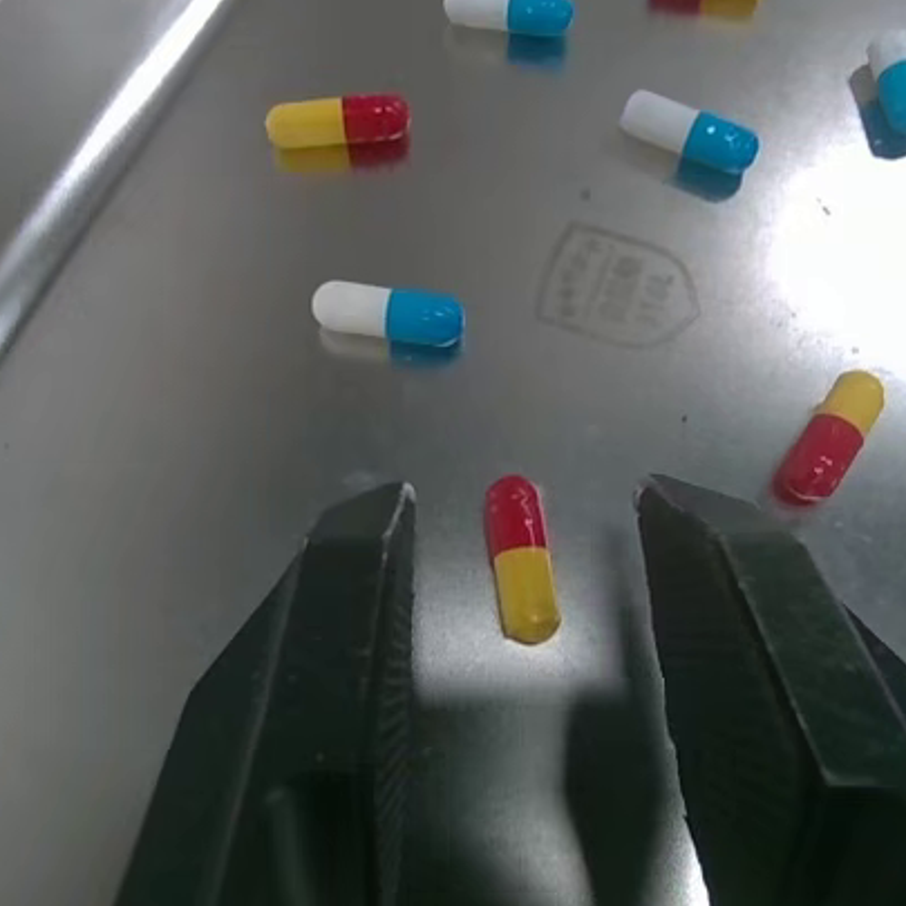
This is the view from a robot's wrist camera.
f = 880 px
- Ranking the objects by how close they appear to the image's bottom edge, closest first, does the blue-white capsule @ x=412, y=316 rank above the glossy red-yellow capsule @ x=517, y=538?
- no
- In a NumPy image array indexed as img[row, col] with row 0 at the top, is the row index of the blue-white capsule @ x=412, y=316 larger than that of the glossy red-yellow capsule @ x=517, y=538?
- no
